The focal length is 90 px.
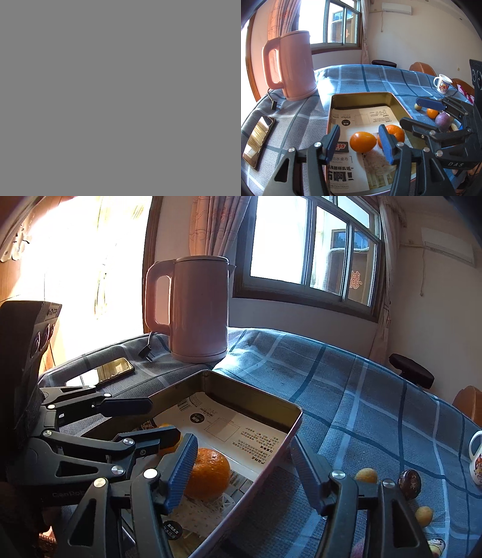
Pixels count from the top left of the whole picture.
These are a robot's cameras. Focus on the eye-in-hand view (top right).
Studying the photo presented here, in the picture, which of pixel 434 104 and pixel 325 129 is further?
pixel 325 129

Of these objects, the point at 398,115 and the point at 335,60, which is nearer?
the point at 398,115

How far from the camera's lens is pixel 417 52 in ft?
5.810

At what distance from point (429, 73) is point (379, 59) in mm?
1589

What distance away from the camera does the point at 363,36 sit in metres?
1.900

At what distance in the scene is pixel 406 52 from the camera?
1.921 m

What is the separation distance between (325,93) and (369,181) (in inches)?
10.74

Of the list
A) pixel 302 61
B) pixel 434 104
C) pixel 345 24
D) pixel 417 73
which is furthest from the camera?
pixel 345 24

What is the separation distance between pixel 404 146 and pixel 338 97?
178mm

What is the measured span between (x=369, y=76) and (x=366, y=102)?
196 mm

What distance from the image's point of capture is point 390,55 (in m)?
2.176

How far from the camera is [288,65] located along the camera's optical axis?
0.203m

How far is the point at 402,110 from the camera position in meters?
0.179

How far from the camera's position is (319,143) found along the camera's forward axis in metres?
0.075

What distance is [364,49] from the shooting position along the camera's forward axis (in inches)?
83.06

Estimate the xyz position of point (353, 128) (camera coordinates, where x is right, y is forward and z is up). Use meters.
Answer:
(-0.010, 0.186, -0.052)

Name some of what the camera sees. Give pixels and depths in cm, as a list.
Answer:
- kumquat (363,142): 12.0 cm

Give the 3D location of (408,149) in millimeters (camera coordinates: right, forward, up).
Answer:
(43, 64, -41)
